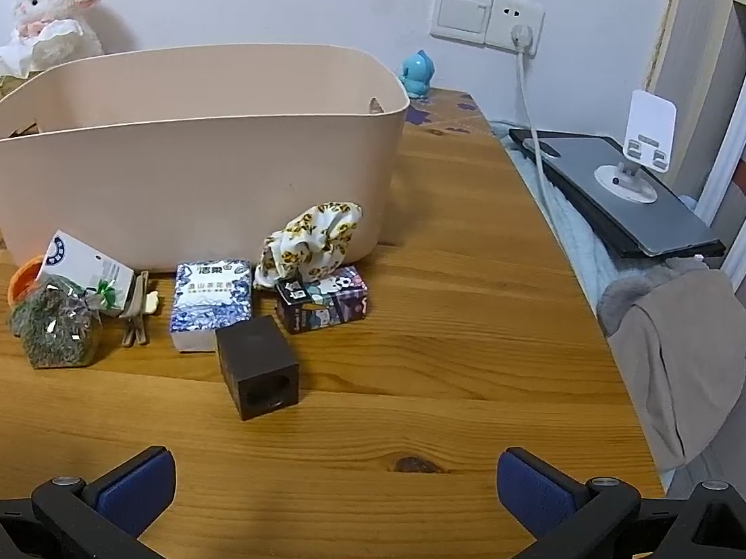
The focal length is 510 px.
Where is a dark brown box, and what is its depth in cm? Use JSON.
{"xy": [258, 362], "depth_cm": 24.4}
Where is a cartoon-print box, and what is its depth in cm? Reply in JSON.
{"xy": [333, 301], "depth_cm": 30.0}
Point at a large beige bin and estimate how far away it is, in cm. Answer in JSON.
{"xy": [175, 154], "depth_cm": 25.7}
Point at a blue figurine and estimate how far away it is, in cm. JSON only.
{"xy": [419, 69], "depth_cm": 63.6}
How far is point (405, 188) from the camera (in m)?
0.454
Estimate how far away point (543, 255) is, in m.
0.396
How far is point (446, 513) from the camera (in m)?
0.226
